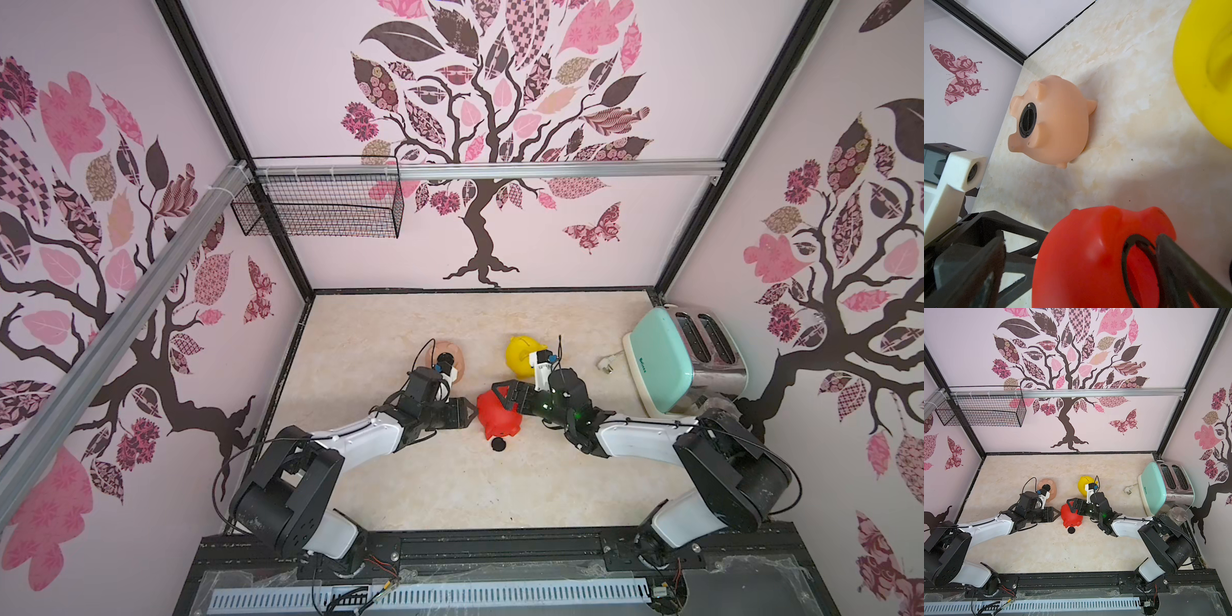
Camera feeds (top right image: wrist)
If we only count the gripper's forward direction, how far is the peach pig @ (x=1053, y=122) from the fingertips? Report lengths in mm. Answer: 133 mm forward.
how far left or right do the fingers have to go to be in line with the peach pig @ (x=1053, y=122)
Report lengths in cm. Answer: Something like 3.3 cm left.
